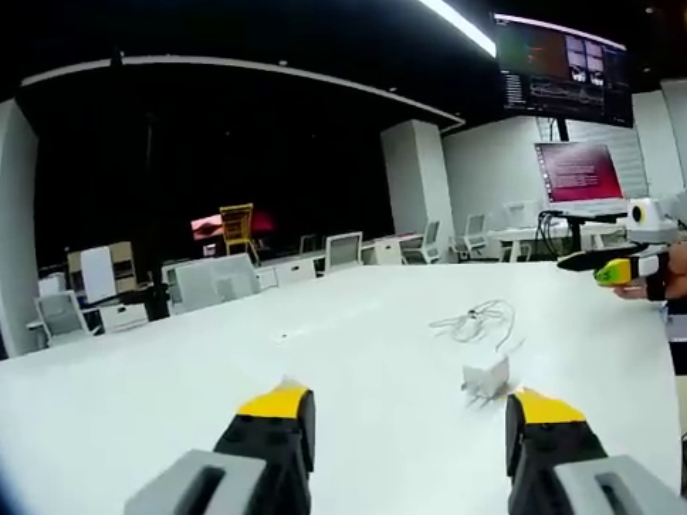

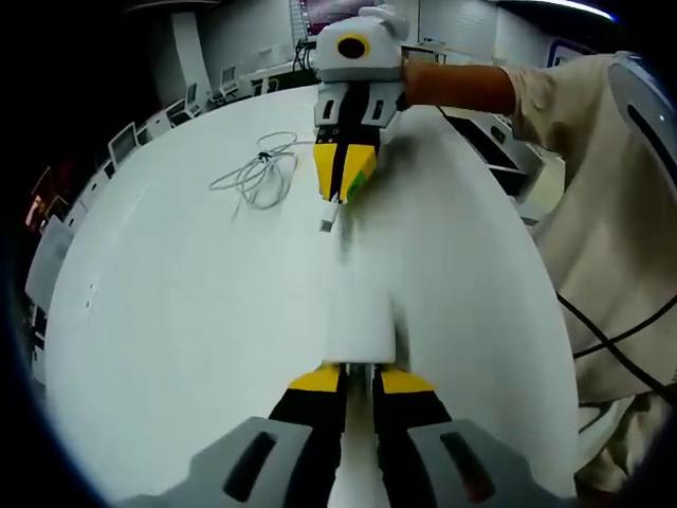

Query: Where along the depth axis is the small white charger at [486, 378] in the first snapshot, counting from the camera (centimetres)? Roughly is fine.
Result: 24
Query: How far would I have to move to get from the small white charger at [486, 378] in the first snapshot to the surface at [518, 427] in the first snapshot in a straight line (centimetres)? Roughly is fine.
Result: 18
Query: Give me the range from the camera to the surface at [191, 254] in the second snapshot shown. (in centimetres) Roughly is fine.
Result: 18
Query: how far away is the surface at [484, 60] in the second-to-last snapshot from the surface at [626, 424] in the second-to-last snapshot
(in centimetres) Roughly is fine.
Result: 415
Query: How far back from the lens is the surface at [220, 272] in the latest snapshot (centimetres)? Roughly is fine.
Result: 17
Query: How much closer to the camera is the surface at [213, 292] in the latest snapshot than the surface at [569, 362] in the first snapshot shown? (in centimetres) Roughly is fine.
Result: 9
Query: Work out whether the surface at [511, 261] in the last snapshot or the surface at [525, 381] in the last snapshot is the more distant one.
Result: surface at [511, 261] in the last snapshot
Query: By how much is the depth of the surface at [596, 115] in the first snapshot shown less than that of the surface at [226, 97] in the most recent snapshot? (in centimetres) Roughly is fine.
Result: 196
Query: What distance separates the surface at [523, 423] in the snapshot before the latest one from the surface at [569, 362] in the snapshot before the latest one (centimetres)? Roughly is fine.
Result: 27
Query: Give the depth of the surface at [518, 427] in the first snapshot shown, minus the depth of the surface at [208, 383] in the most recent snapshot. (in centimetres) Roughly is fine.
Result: -4
